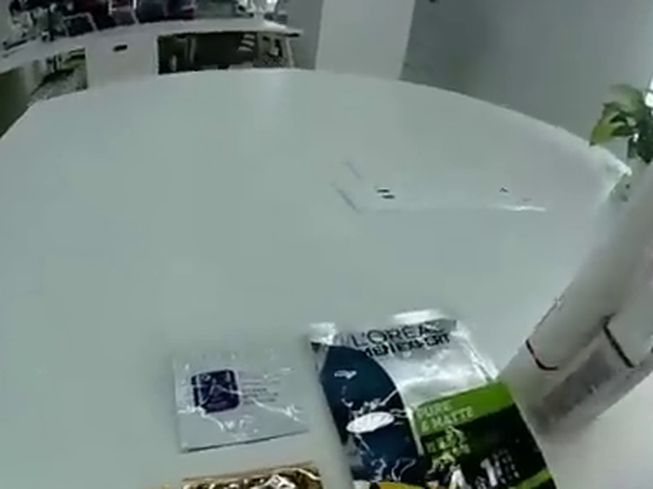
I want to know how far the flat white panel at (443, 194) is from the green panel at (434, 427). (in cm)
27.5cm
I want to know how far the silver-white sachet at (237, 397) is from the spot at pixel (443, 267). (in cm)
19.2cm
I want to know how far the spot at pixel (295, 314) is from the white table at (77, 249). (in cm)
17.6cm
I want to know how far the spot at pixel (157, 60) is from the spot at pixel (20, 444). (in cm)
205.7cm
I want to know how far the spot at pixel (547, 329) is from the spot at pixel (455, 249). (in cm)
13.8cm
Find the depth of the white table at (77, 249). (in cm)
23.7cm
